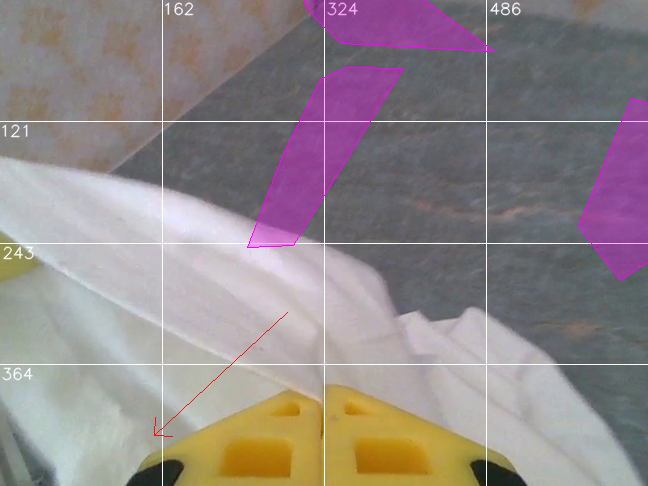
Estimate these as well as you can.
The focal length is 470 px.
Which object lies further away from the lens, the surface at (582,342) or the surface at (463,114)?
surface at (463,114)
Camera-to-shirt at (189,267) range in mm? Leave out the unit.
122
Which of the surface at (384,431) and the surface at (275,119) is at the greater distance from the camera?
surface at (275,119)
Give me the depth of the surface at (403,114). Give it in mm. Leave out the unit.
512
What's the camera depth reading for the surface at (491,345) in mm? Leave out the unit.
324
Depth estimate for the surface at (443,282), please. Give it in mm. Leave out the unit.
379
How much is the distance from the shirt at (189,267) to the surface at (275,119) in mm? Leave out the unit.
480
